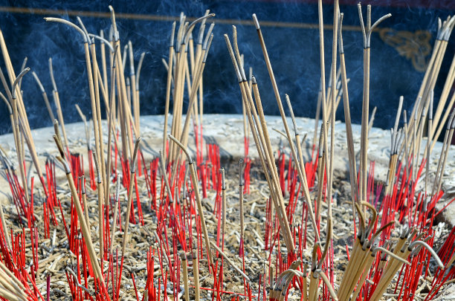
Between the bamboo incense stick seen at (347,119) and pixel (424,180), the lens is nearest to the bamboo incense stick seen at (347,119).
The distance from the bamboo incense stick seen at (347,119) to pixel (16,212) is 60.2 centimetres.
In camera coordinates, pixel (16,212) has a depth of 118.3 centimetres.
